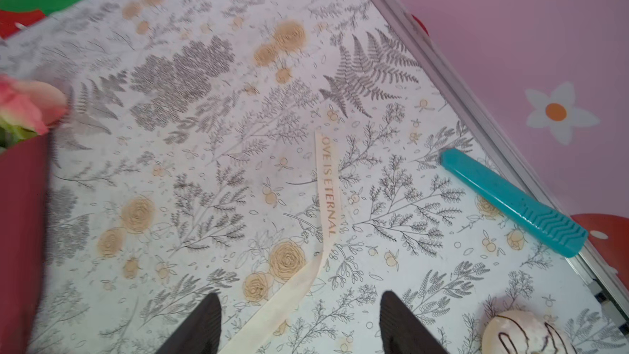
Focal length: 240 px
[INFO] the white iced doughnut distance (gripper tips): 9.0 inches
